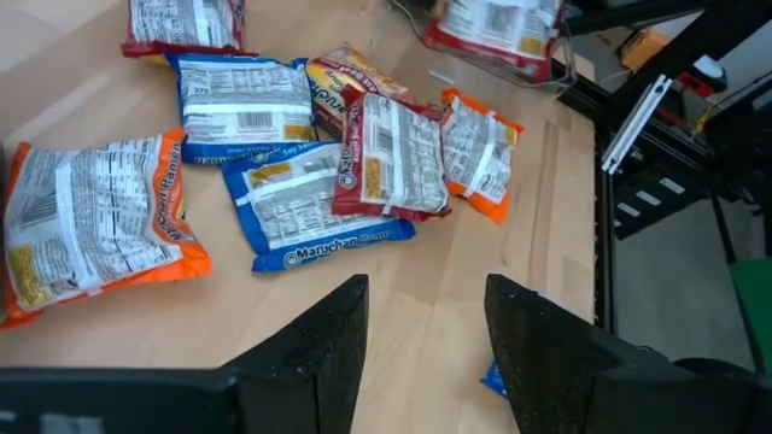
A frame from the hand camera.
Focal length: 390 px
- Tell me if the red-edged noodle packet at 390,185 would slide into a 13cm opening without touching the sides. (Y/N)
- Y
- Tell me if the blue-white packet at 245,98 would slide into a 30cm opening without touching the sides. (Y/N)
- Y
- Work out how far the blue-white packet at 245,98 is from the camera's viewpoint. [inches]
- ~14.4in
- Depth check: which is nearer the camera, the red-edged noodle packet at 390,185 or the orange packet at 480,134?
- the red-edged noodle packet
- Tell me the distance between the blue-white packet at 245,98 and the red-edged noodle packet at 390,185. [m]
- ~0.160m
